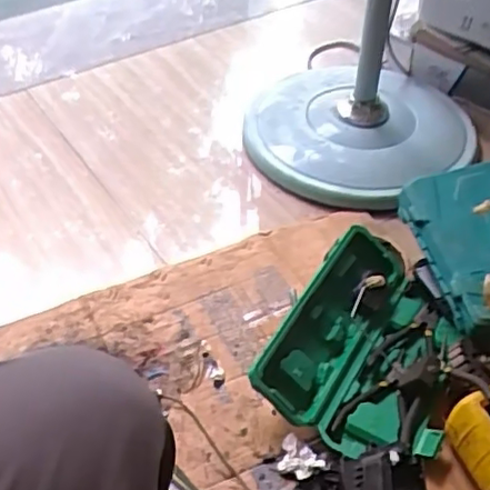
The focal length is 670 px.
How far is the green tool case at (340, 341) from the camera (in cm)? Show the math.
Opposite edges: (399, 252), (286, 420)
Physical size ~ 24.9 cm
Apparent size = sqrt((399 - 286)**2 + (420 - 252)**2) = 202 px
Depth = focal length * physical size / apparent size = 670 * 24.9 / 202 = 82.6 cm
